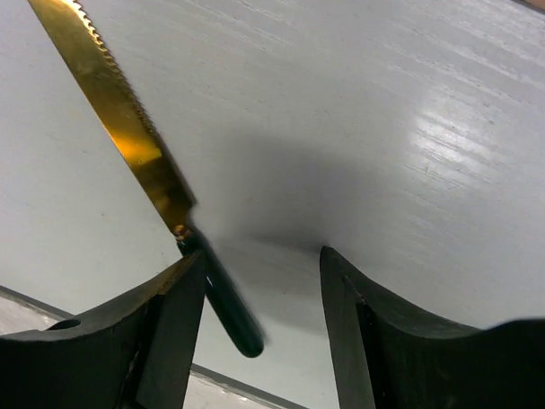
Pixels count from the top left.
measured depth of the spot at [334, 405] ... 219 mm
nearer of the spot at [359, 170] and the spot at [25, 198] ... the spot at [359, 170]
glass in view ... no
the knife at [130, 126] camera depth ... 133 mm
